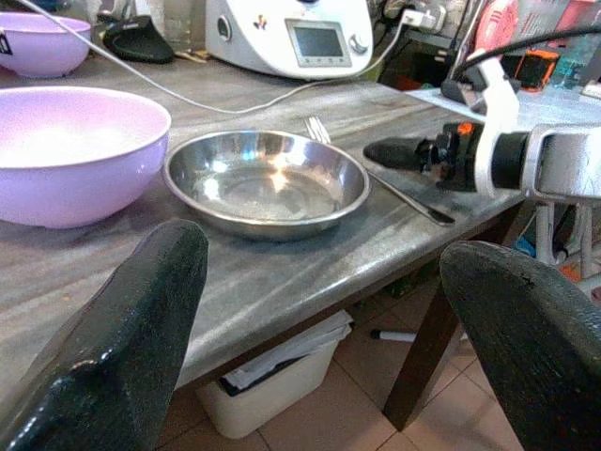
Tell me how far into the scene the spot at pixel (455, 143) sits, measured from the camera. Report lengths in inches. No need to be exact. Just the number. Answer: 13
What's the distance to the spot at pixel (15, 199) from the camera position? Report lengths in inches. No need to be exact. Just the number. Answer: 8
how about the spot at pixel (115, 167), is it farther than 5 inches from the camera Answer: Yes.
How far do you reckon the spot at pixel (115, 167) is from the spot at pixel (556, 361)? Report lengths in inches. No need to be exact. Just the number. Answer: 9
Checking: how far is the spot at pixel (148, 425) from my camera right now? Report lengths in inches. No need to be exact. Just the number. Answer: 3
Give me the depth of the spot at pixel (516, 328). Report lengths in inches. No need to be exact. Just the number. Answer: 3
